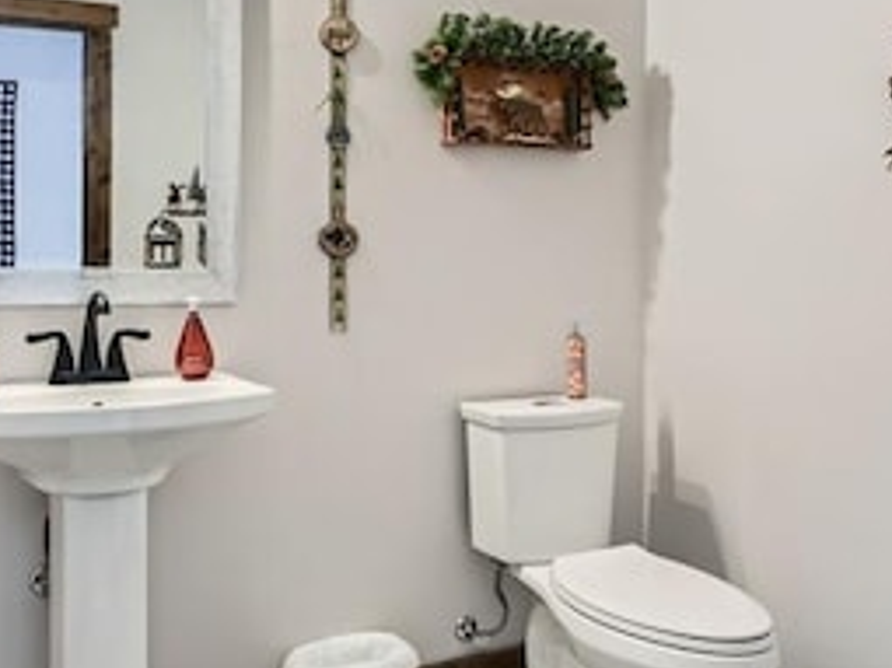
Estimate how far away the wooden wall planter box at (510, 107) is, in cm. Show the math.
Endpoints: (443, 108), (594, 115)
Real span ≈ 39.0 cm
Apparent span = sqrt((594 - 443)^2 + (115 - 108)^2) = 151 px
Focal length ≈ 980 px
Distance from the camera = focal length * real span / apparent span = 980 * 39.0 / 151 = 253.1 cm
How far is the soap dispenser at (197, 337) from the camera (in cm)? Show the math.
Endpoints: (194, 303), (194, 381)
Real span ≈ 16.8 cm
Apparent span = 381 - 303 = 78 px
Distance from the camera = focal length * real span / apparent span = 980 * 16.8 / 78 = 211.1 cm
